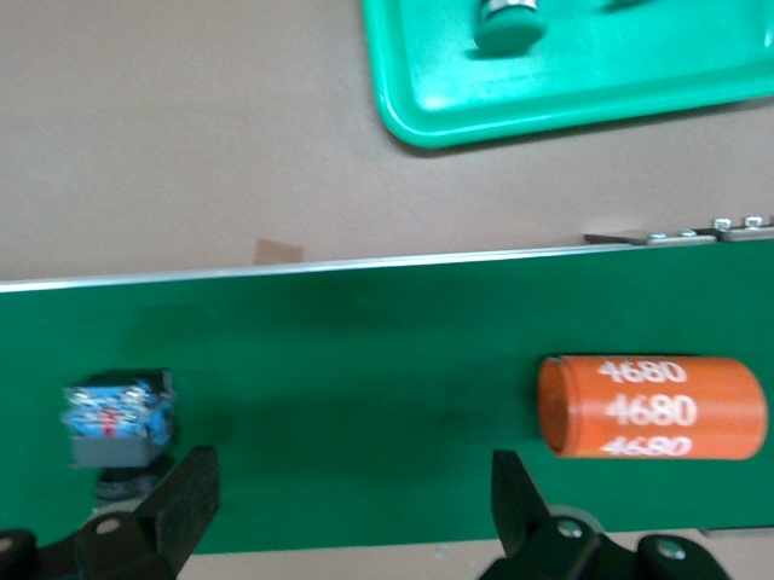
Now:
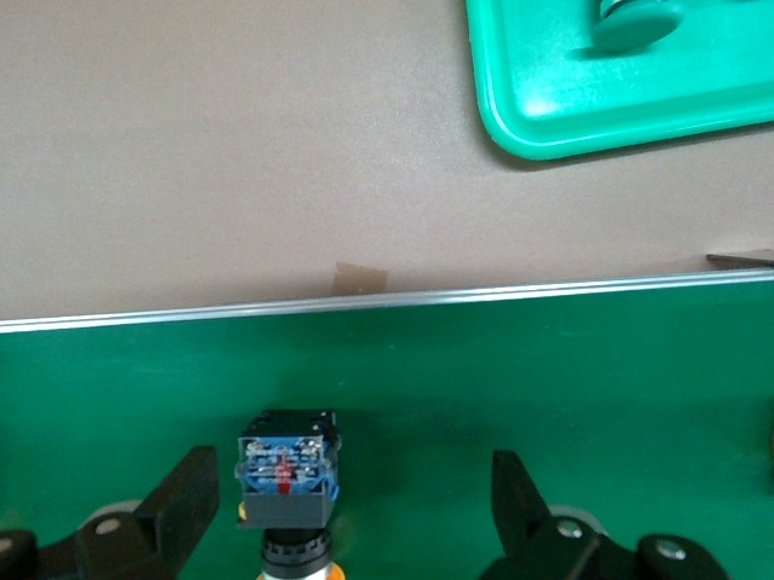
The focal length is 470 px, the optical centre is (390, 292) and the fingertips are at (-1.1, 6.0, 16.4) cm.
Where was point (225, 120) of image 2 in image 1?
[153, 107]
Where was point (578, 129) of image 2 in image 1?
[466, 121]
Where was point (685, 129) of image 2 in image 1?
[560, 122]
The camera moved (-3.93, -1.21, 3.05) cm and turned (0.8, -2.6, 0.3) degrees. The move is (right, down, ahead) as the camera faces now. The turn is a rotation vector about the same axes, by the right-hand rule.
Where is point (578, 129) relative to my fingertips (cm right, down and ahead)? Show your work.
Same point in image 1: (466, 121)
Lens distortion: small
With the camera's turn undone = (466, 121) rotated by (-0.8, 2.6, -0.3) degrees = (487, 127)
Disparity in x = 487 - 578 = -91 px
Pixels from centre = 487 - 390 = 97 px
Depth = (focal length * move right - pixels from centre * move ahead) / disparity = (470 * (-3.93) - 97 * 3.05) / (-91) = (-1847.1 - 295.85) / (-91) = -2142.95 / (-91) = 23.5 cm
Right of the camera ≈ 9.6 cm
Down from the camera ≈ -8.2 cm
From the fingertips = (right, down, depth) - fingertips = (9.6, -8.2, 23.5) - (-1.1, 6.0, 16.4) = (10.7, -14.2, 7.1) cm
Between the fingers? no
